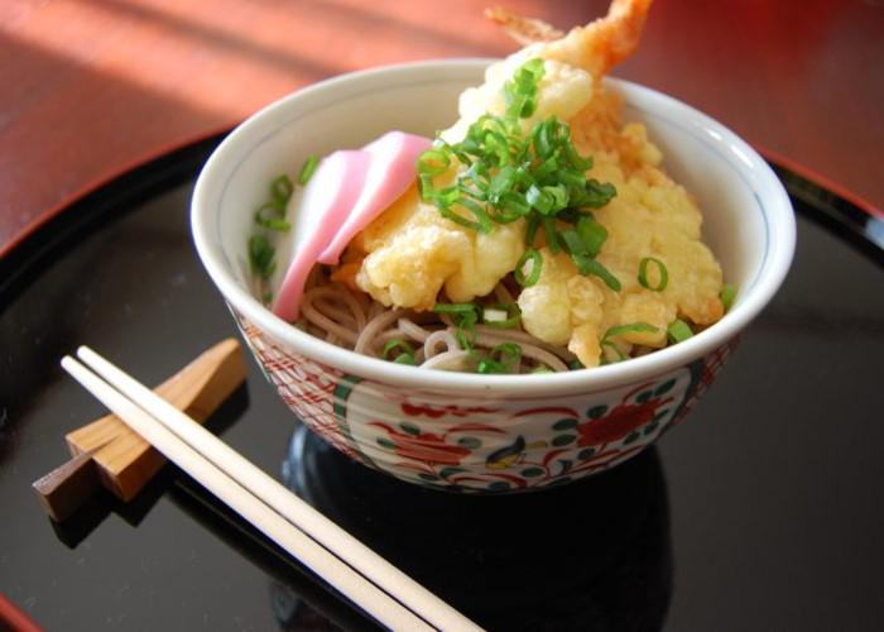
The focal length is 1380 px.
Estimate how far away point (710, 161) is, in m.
0.375
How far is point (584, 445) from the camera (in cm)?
31.8
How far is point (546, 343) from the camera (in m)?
0.336
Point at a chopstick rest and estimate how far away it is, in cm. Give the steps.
Location: (126, 448)
Endpoints: (46, 508), (240, 354)
Apparent size = sqrt((240 - 46)^2 + (508 - 354)^2) = 248 px
True size ≈ 6.3 cm
Distance from the camera = focal length * true size / apparent size = 1380 * 6.3 / 248 = 35.1 cm
